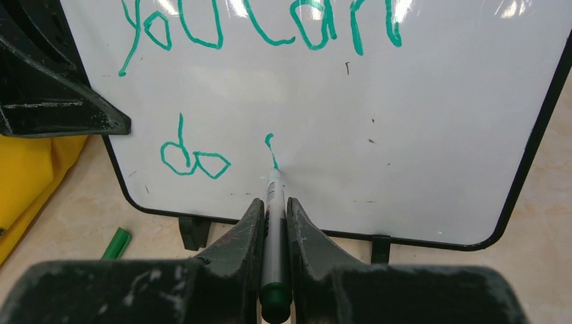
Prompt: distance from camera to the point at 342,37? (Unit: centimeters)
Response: ~16.6 cm

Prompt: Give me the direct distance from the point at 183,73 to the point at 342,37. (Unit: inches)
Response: ~4.2 in

